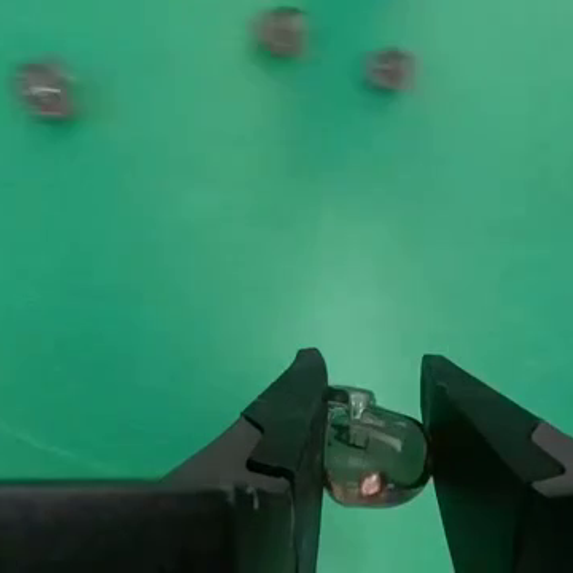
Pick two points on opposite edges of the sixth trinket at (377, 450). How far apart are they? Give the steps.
Physical size: about 1.9 cm
Endpoints: (377, 403), (377, 506)
Size in the image = 506 - 403 = 103 px
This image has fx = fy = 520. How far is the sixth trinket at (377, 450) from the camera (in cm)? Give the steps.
Depth = focal length * physical size / size in the image = 520 * 1.9 / 103 = 9.6 cm
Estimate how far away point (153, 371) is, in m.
0.205
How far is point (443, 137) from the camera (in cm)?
25.8
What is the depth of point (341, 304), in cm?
22.8
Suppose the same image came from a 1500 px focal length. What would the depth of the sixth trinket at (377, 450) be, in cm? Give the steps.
Depth = focal length * physical size / size in the image = 1500 * 1.9 / 103 = 27.7 cm
